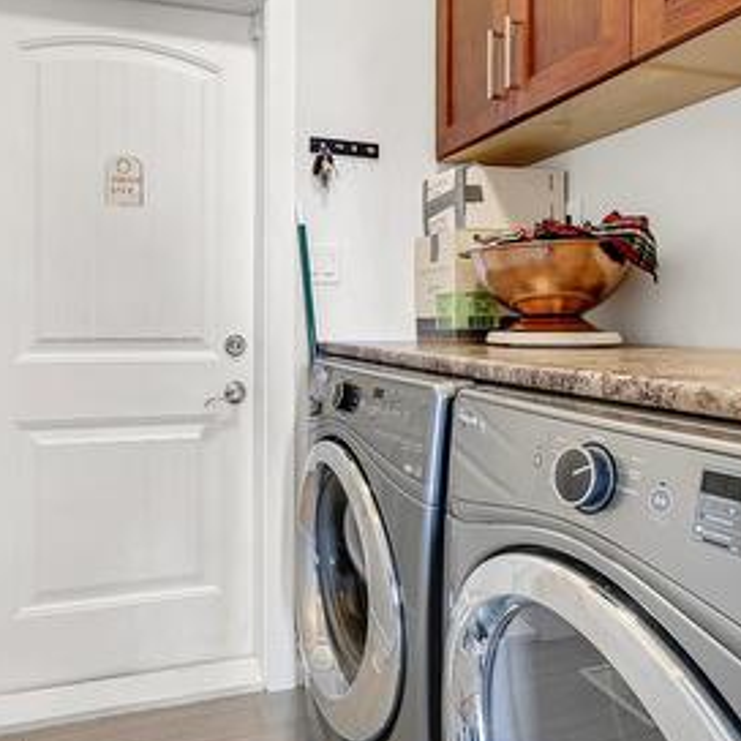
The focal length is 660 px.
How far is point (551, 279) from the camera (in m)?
1.371
